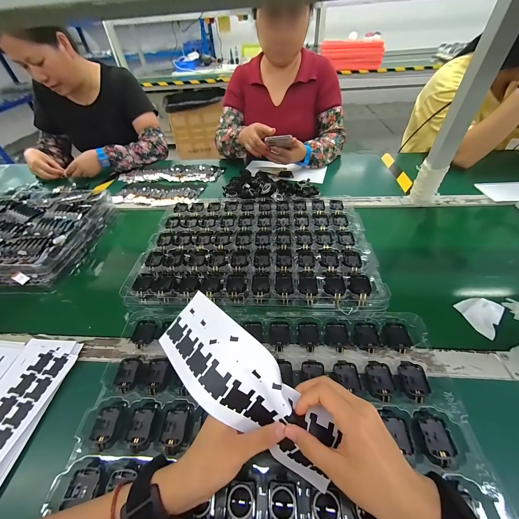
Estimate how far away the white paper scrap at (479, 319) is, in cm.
41.5
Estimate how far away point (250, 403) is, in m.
0.235
